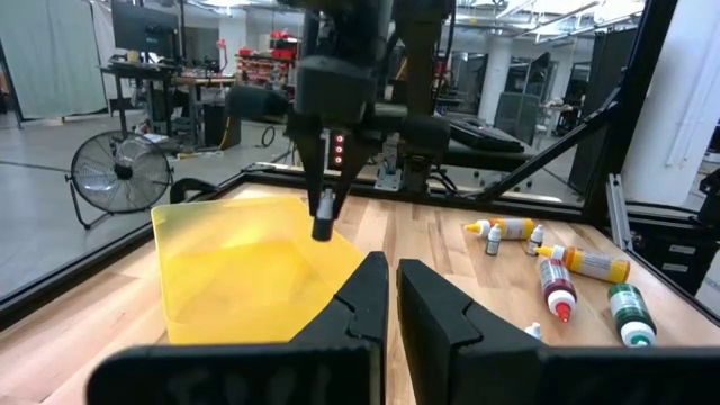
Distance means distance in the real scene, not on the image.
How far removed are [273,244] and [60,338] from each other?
263 mm

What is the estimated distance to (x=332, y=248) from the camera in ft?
1.416

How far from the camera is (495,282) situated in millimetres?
512

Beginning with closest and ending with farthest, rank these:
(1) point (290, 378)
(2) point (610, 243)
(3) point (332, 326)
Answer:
(1) point (290, 378), (3) point (332, 326), (2) point (610, 243)

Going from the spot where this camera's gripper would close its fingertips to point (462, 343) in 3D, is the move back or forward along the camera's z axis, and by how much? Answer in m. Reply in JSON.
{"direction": "back", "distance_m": 0.051}

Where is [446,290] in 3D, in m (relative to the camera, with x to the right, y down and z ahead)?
(0.018, 0.019, 0.080)

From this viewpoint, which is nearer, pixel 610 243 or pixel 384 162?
pixel 610 243

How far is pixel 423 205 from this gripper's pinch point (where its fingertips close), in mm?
661

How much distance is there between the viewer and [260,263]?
0.499 metres

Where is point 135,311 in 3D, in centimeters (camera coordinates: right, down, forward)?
(-25.5, 11.8, 40.5)

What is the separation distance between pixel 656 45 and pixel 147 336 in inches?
33.82

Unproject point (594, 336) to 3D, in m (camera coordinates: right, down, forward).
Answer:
(0.269, 0.152, 0.419)

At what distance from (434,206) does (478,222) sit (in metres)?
0.131

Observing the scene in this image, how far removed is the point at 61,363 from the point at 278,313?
21.7cm

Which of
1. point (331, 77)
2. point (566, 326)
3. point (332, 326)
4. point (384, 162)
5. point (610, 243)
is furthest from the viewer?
point (384, 162)

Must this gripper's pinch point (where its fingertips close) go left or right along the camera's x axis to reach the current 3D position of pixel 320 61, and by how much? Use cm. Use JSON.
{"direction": "left", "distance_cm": 4.2}

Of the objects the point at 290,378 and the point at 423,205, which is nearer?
the point at 290,378

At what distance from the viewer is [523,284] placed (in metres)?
0.515

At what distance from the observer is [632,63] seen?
0.634m

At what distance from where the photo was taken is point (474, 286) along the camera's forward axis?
49.9cm

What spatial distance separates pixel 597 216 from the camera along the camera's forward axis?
2.457 ft

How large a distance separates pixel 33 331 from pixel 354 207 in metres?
0.489

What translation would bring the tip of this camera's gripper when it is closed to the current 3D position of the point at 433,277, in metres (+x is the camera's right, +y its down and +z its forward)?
(0.007, -0.002, -0.022)

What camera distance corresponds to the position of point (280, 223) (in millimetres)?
550

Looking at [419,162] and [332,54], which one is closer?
[332,54]

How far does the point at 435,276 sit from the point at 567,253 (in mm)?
540

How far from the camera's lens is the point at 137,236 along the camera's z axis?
522mm
